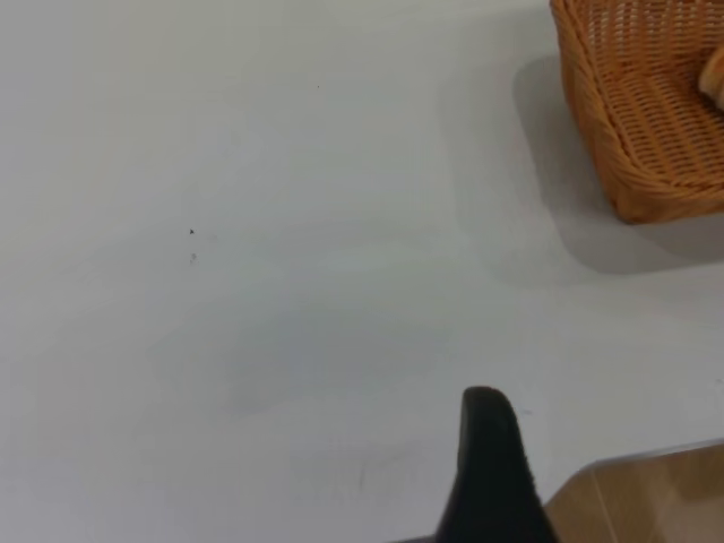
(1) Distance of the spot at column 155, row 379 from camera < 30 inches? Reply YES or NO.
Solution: YES
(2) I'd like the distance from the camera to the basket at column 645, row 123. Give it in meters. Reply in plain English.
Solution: Along the camera's viewing axis, the basket at column 645, row 123 is 0.514 meters out.
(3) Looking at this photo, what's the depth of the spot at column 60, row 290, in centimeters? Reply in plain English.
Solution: Seen from the camera, the spot at column 60, row 290 lies at a depth of 47.2 centimeters.
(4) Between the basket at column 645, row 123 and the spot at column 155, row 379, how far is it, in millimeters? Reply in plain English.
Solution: The vector from the spot at column 155, row 379 to the basket at column 645, row 123 has a length of 389 millimeters.
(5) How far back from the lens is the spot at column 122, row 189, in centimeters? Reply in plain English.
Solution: The spot at column 122, row 189 has a depth from the camera of 50.9 centimeters.
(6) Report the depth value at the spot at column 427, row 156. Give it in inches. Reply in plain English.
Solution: The distance between the lens and the spot at column 427, row 156 is 20.6 inches.
